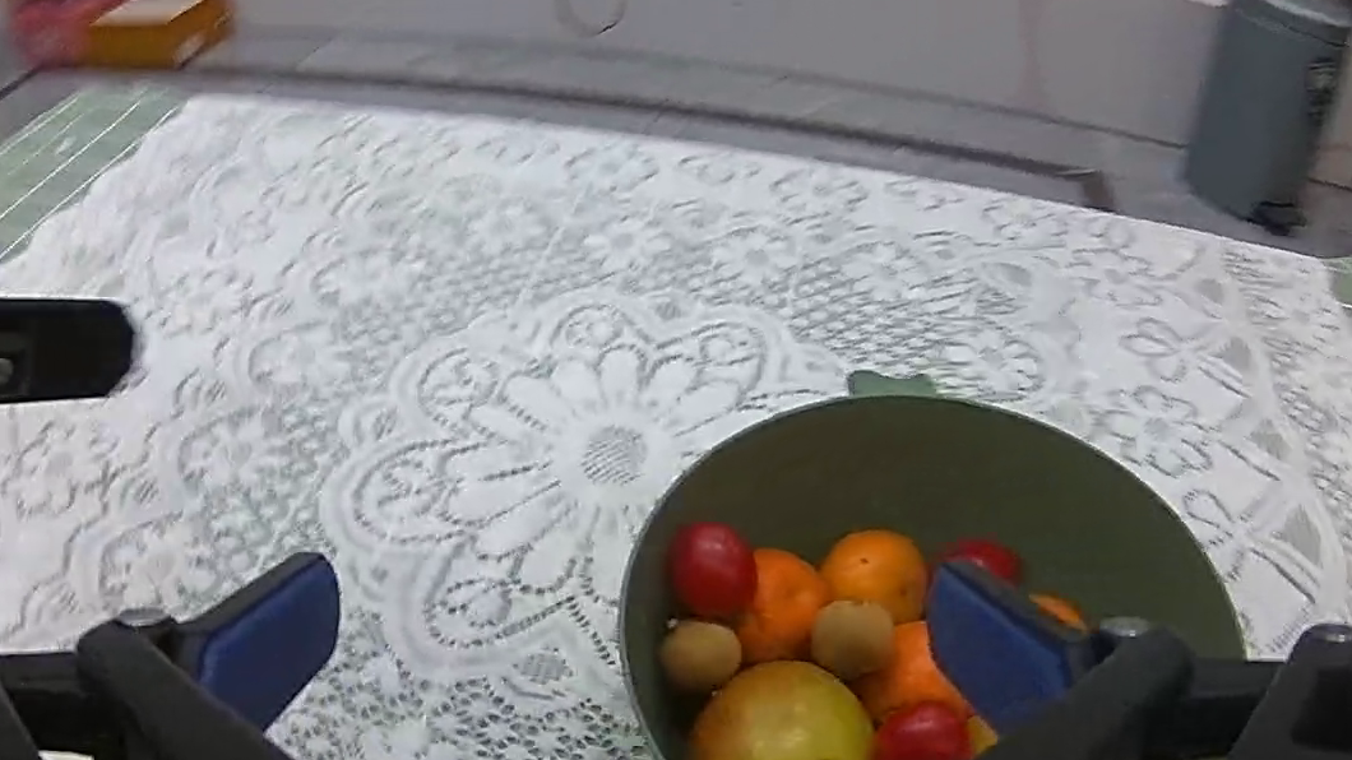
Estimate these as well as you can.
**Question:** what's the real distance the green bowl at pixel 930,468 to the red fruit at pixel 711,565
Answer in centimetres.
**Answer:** Roughly 10.1 centimetres in a straight line.

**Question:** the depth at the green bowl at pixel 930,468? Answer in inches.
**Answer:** Estimated at 13.4 inches.

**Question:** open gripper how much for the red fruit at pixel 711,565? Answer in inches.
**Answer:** I'd put it at 1.1 inches.

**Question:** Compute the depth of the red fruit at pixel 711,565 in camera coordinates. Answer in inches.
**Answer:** 11.4 inches or so.

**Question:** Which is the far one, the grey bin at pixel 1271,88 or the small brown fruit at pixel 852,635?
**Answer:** The more distant is the grey bin.

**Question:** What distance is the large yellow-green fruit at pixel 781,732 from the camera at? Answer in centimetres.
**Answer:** The depth is 25.3 centimetres.

